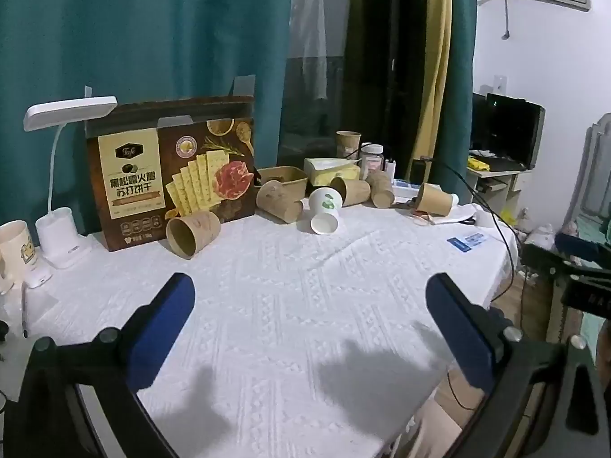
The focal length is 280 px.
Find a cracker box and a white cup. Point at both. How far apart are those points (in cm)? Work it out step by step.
Cracker box: at (161, 161), depth ≈ 43.8 cm
White cup: at (325, 202), depth ≈ 54.9 cm
Offset in the image plane ≈ 30.5 cm
Depth offset = 54.9 - 43.8 = 11.1 cm
Straight-line distance = √(offset in the image plane² + depth offset²) = √(30.5² + 11.1²) = 32.5 cm
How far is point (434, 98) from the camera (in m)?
1.06
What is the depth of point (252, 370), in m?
0.26
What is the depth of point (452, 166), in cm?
113.6
